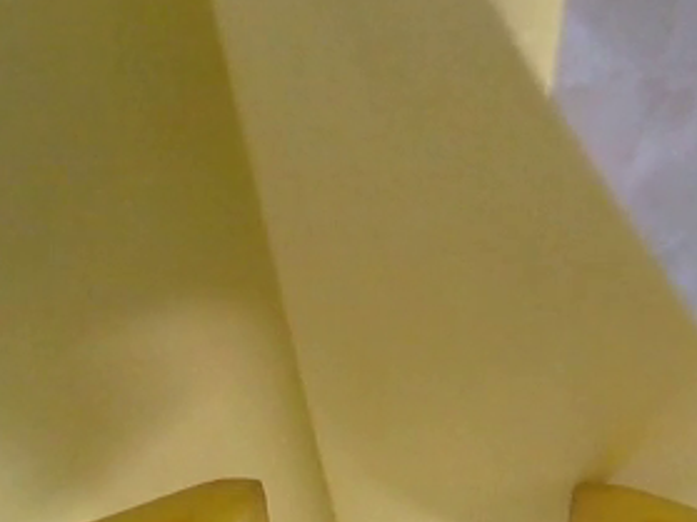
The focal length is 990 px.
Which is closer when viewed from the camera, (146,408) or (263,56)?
(263,56)

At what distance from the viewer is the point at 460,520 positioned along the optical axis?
10.4 centimetres

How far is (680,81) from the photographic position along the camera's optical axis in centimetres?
15.9

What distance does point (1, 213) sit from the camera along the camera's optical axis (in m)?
0.090

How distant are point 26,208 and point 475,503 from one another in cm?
5.3

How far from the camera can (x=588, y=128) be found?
14.6 cm

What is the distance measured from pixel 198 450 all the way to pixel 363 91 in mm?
50

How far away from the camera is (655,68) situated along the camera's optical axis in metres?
0.153

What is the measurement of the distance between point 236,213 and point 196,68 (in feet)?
0.055

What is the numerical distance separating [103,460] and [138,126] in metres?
0.036

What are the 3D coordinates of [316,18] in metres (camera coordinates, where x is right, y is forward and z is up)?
(-0.003, 0.080, 0.020)

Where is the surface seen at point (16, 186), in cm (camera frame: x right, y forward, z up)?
(-3.0, 9.0, 0.7)

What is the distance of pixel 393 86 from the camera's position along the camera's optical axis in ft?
0.276

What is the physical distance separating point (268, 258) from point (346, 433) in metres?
0.023

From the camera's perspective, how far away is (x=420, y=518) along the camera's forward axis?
104mm

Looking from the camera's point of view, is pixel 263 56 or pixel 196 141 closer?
pixel 263 56

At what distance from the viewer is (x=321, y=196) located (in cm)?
8.7

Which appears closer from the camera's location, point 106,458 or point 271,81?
point 271,81

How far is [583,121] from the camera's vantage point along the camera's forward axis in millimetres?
144

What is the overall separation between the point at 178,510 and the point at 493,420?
31 millimetres

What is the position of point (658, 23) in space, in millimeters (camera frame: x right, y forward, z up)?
(49, 150, 38)
